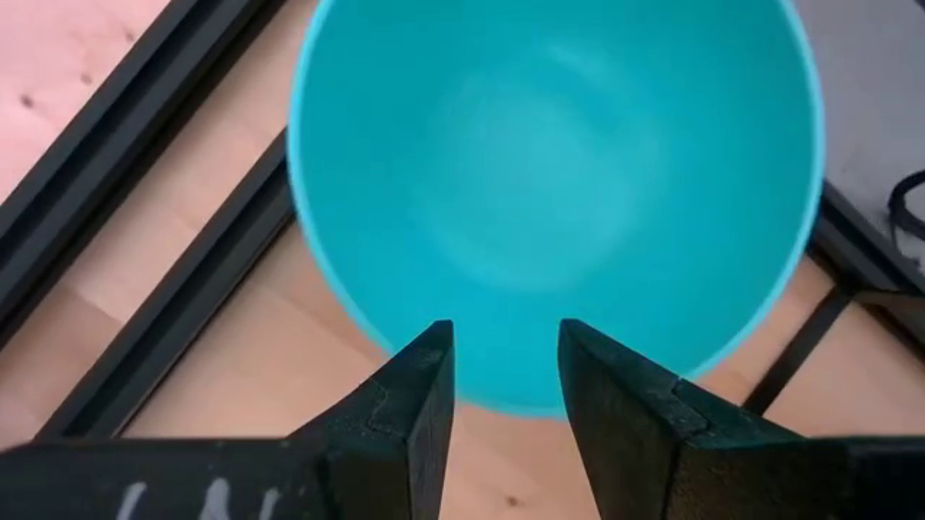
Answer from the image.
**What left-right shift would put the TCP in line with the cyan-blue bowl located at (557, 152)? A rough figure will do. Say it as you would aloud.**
three centimetres right

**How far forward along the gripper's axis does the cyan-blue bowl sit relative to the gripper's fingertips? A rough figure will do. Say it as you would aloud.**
ten centimetres

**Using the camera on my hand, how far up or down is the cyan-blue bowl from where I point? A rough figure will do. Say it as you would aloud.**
three centimetres up

